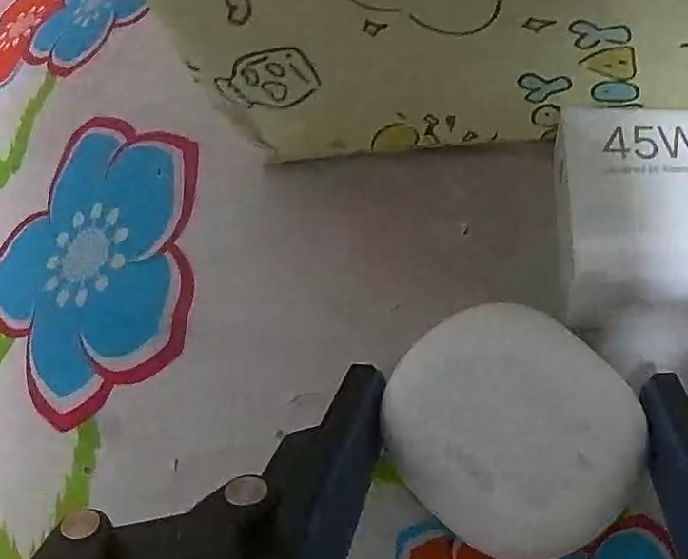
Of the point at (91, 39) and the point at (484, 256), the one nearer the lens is the point at (484, 256).
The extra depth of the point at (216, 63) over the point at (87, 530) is 3.9 cm.
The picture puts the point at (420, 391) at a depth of 10.7 cm.
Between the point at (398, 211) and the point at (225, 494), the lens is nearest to the point at (225, 494).
